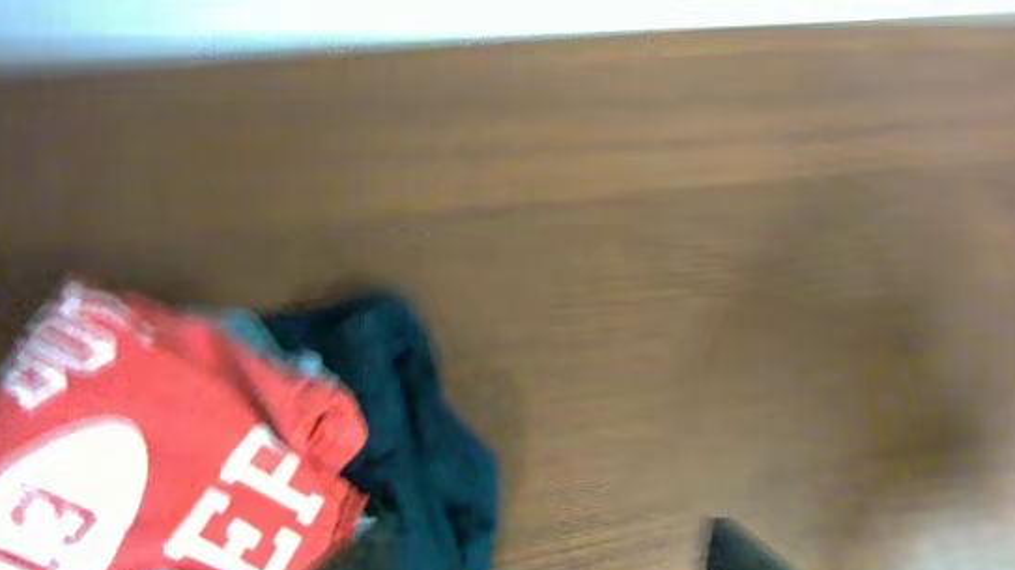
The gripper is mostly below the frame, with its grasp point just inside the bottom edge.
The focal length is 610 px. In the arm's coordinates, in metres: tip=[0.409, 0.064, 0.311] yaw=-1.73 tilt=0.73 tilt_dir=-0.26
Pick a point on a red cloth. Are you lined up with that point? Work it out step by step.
Red cloth: at (152, 498)
Where the gripper would land if it went straight down: (505, 518)
Offset right in the image ~ -0.165 m
Offset up in the image ~ 0.009 m
Image right, in the arm's axes = (cos(yaw), sin(yaw)) = (cos(-1.73), sin(-1.73)) = (-0.159, -0.987)
Image up, in the arm's axes = (-sin(yaw), cos(yaw)) = (0.987, -0.159)
Move = offset right * image right + offset up * image up = -0.165 * (-0.159, -0.987) + 0.009 * (0.987, -0.159) = (0.035, 0.161) m
New position = tip + move = (0.409, 0.064) + (0.035, 0.161) = (0.444, 0.225) m
Distance to move = sqrt(0.035**2 + 0.161**2) = 0.165 m
Lined up (within 0.02 m)? 0.165 >= 0.02, so no
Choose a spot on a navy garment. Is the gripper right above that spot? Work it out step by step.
Navy garment: at (423, 468)
Where the gripper would land if it went straight down: (505, 518)
Offset right in the image ~ -0.051 m
Offset up in the image ~ 0.029 m
Image right, in the arm's axes = (cos(yaw), sin(yaw)) = (cos(-1.73), sin(-1.73)) = (-0.159, -0.987)
Image up, in the arm's axes = (-sin(yaw), cos(yaw)) = (0.987, -0.159)
Move = offset right * image right + offset up * image up = -0.051 * (-0.159, -0.987) + 0.029 * (0.987, -0.159) = (0.037, 0.046) m
New position = tip + move = (0.409, 0.064) + (0.037, 0.046) = (0.446, 0.110) m
Distance to move = sqrt(0.037**2 + 0.046**2) = 0.059 m
Lined up (within 0.02 m)? 0.059 >= 0.02, so no
